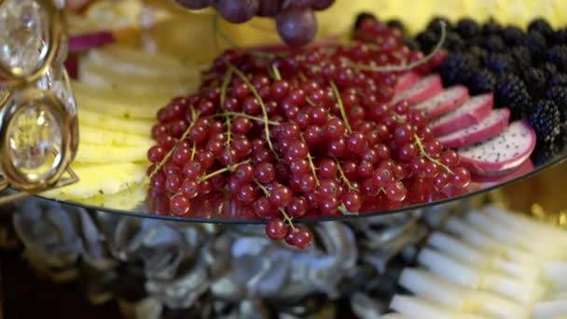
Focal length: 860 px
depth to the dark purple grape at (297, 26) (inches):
17.2
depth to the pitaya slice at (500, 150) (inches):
16.5
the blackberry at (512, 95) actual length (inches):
1.0
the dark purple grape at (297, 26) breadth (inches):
0.8
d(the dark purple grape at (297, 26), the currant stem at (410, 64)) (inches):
2.7
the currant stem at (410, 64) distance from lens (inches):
18.2
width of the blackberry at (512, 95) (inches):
0.7
